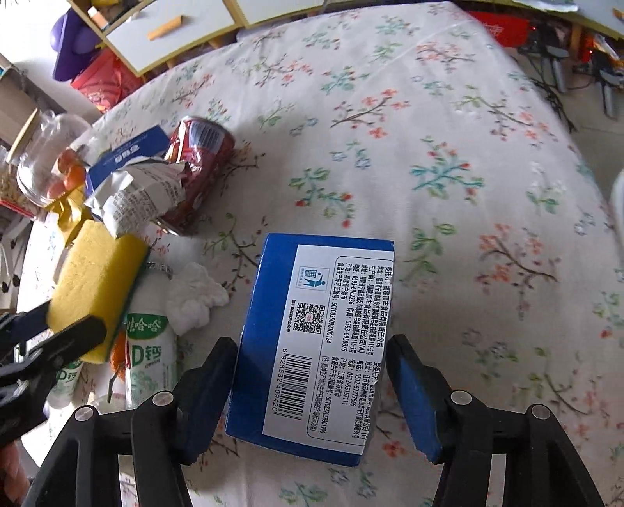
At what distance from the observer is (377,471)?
0.113 m

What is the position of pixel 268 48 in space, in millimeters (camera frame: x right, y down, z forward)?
(-52, -276, 267)

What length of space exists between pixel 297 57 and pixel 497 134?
0.228 m

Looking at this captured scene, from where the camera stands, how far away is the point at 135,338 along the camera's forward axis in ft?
0.467

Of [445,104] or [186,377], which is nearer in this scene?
[186,377]

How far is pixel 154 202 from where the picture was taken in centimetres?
15.6

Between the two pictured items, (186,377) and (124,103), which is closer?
(186,377)

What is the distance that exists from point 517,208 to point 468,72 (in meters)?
0.129

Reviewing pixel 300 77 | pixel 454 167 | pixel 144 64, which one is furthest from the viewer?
pixel 144 64

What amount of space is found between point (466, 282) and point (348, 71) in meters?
0.221

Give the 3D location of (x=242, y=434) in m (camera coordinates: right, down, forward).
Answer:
(-0.025, 0.067, 0.085)

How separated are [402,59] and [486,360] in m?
0.262

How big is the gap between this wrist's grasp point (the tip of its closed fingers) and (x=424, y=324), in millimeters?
63

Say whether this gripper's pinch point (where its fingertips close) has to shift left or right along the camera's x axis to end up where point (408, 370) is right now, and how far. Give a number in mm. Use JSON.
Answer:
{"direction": "right", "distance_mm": 32}

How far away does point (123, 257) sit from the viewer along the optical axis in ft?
0.468

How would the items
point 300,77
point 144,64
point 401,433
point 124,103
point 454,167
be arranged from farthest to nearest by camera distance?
point 144,64
point 124,103
point 300,77
point 454,167
point 401,433

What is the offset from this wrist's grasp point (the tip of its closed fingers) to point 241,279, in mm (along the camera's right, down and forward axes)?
(-45, -24, 45)

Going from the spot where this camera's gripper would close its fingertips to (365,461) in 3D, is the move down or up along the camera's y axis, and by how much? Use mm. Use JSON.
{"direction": "down", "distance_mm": 77}

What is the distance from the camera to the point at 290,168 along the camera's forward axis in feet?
0.631

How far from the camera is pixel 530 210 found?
13.4cm

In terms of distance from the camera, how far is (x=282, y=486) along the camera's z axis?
0.122 m

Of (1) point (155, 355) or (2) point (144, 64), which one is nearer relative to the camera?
(1) point (155, 355)

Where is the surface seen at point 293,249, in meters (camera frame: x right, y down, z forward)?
(-0.006, -0.004, 0.109)

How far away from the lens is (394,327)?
0.139 m

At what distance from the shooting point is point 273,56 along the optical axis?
0.258 meters

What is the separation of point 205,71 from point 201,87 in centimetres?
4.1

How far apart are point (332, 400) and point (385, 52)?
0.294 meters
